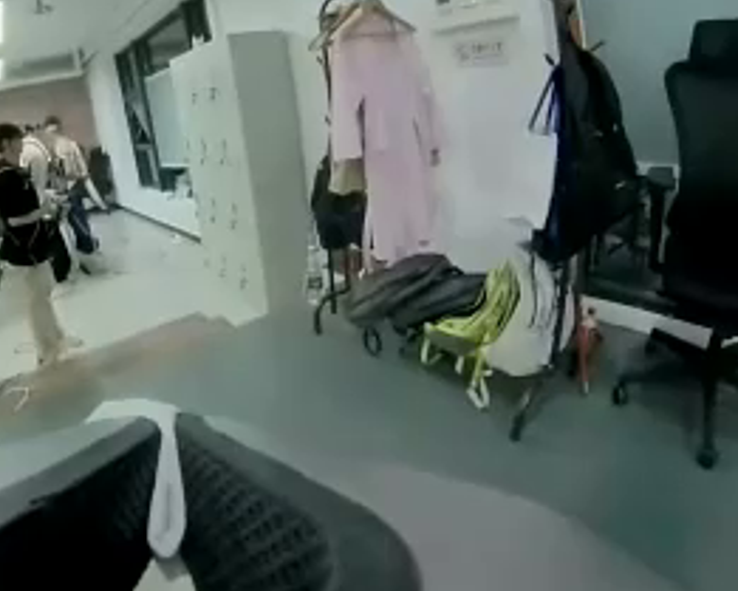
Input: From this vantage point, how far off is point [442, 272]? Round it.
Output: About 1.8 meters from the camera.
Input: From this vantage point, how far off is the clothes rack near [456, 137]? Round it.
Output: About 2.1 meters from the camera.
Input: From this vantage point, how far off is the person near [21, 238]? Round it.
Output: About 2.0 meters from the camera.
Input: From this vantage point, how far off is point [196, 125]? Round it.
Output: About 2.7 meters from the camera.
